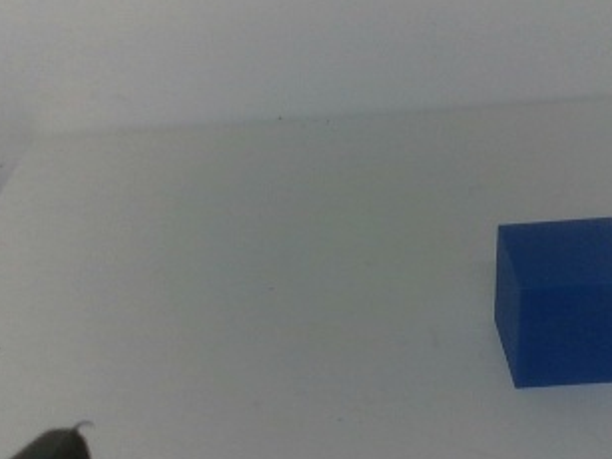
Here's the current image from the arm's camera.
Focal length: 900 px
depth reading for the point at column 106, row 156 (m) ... 0.591
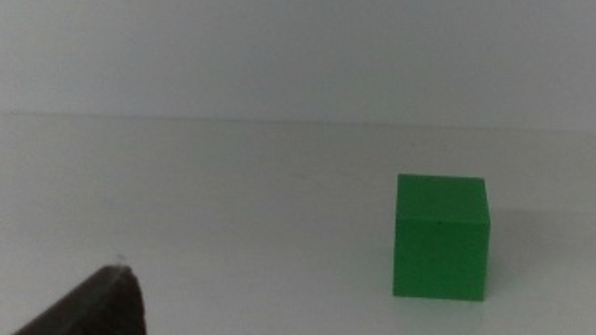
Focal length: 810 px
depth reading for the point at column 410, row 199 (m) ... 0.451
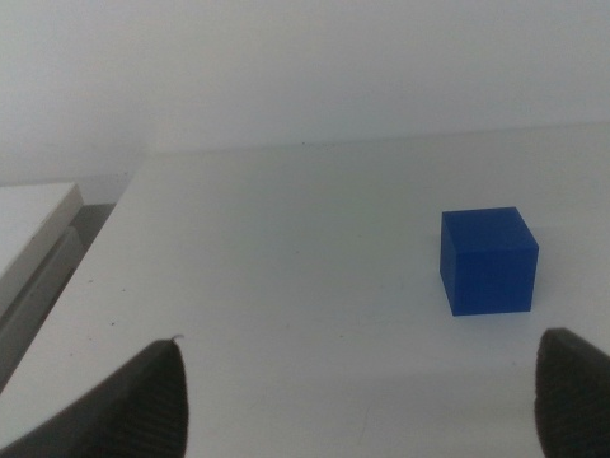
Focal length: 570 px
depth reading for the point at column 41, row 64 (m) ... 0.585
